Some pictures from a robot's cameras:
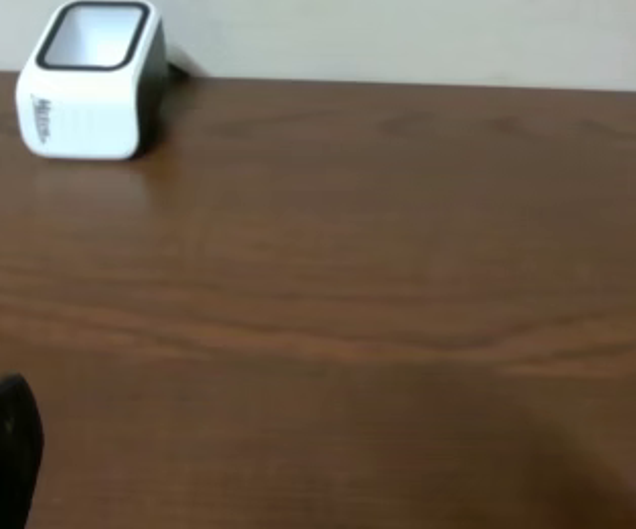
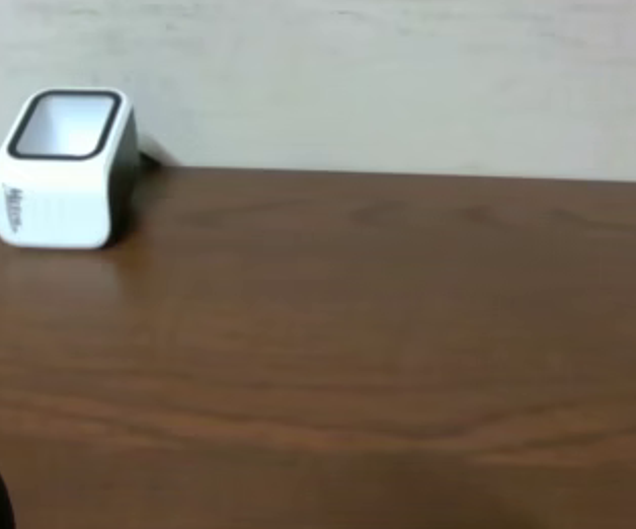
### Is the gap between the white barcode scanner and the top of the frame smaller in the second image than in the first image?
No.

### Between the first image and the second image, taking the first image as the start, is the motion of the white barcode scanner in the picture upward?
No.

